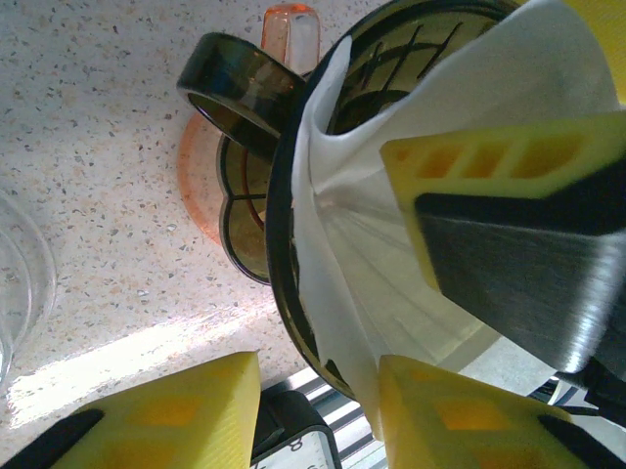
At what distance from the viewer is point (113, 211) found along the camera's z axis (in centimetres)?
20.6

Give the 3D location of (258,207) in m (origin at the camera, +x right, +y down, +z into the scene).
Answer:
(-0.021, -0.010, 0.147)

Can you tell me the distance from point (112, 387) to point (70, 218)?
0.330 feet

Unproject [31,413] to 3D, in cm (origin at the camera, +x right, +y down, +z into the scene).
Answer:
(-15.2, 9.7, 20.3)

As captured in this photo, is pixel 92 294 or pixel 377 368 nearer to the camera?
pixel 377 368

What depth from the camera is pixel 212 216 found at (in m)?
0.227

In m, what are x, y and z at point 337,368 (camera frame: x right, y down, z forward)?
(0.006, 0.031, 0.087)

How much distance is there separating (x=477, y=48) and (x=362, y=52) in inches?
1.14

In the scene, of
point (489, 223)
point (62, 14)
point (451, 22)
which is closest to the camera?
point (489, 223)

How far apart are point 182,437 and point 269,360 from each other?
21.4cm

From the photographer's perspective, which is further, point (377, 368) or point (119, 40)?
point (119, 40)

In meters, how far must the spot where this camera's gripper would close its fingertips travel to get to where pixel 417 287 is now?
0.052

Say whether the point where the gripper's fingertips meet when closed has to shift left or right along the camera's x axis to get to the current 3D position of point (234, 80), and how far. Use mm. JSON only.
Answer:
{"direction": "left", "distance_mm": 17}

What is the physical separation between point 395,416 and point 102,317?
19.2cm

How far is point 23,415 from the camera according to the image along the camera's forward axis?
202 mm

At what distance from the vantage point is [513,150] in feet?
0.230

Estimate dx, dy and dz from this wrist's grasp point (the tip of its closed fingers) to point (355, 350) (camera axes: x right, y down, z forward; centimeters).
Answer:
(0.9, -0.6, -0.2)

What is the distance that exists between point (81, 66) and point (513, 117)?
7.84 inches

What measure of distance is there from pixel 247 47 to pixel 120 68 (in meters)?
0.158

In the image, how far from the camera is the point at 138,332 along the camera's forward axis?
0.222m

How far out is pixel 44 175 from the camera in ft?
0.623

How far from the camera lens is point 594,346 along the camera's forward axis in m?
0.077

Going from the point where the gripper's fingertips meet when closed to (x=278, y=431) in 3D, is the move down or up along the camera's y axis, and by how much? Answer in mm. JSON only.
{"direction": "down", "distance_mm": 87}

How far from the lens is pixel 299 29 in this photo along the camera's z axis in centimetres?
16.6

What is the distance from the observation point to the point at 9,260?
189 millimetres

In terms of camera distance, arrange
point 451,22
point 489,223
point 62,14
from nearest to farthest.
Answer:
point 489,223 → point 451,22 → point 62,14
